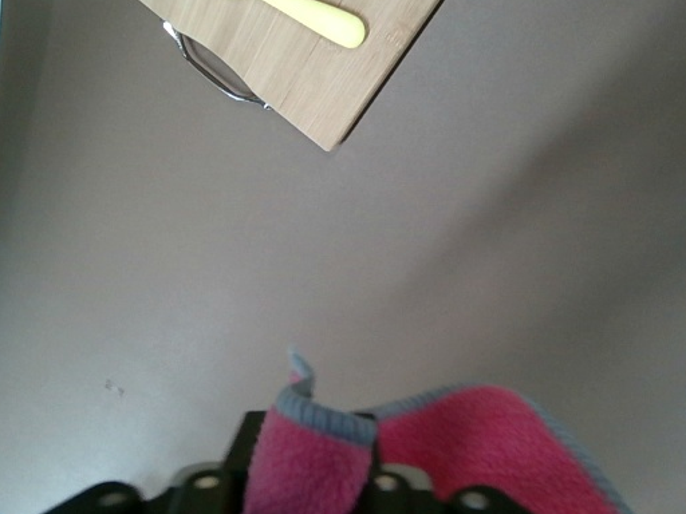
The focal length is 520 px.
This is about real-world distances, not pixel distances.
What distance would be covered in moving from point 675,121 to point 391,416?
0.299m

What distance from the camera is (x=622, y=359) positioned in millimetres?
426

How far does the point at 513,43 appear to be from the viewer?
347 millimetres

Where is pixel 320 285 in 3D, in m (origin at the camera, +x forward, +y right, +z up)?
(0.501, -0.021, -0.028)

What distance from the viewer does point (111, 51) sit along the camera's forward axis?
1.512ft

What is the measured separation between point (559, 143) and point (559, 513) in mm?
296

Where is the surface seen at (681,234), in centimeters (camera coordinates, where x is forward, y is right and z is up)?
(36.6, 24.2, 1.6)

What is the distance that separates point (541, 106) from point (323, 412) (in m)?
0.312

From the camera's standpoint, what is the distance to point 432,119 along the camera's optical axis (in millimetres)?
391

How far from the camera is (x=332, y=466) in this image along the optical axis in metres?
0.111

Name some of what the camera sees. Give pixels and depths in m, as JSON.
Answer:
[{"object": "cloth", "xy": [476, 455], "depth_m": 0.148}]

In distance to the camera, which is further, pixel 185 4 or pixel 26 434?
pixel 26 434

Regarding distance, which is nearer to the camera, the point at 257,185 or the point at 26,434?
the point at 257,185

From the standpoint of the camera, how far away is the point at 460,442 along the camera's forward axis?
0.153 metres

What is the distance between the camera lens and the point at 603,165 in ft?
1.191

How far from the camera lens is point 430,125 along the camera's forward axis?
15.47 inches

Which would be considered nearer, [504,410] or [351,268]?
[504,410]

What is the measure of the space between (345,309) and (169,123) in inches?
9.42
